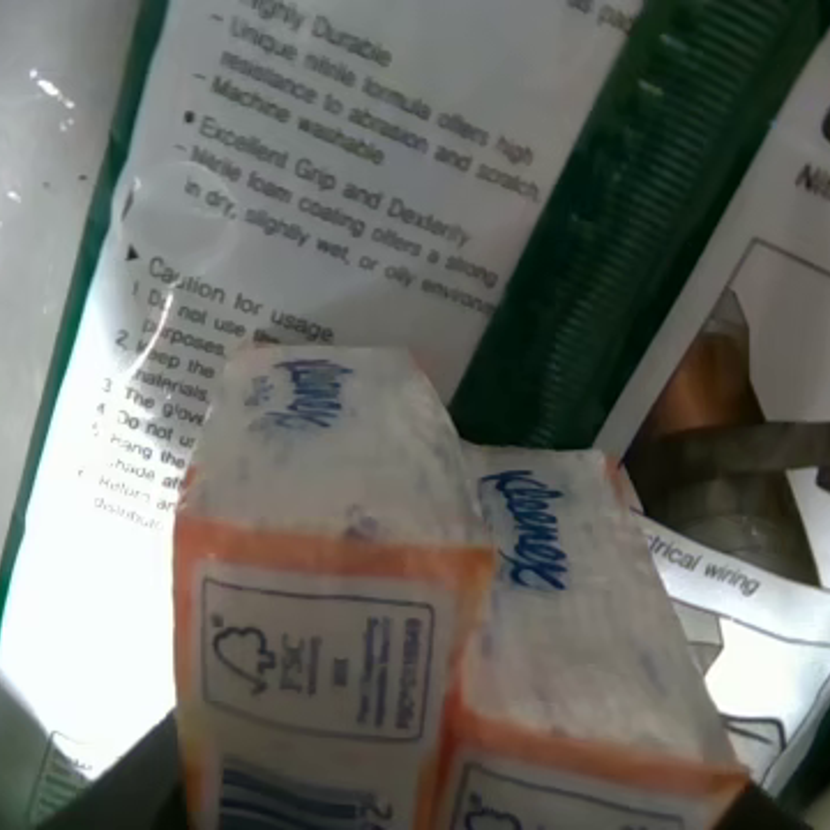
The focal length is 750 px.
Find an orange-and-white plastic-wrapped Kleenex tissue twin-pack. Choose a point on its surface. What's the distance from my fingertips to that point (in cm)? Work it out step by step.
Where the fingertips would meet: at (405, 681), depth ≈ 9.5 cm
Orange-and-white plastic-wrapped Kleenex tissue twin-pack: at (333, 556), depth ≈ 5.9 cm
Ahead = object depth - fingertip depth = 5.9 - 9.5 = -3.6 cm
Right of the fingertips ≈ -0.5 cm
Down from the fingertips ≈ -2.3 cm
Distance = sqrt(ahead^2 + right^2 + down^2) = sqrt((-3.6)^2 + (-0.5)^2 + (-2.3)^2) = 4.3 cm
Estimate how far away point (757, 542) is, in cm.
10.4
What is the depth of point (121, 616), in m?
0.114
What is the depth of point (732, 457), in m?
0.099
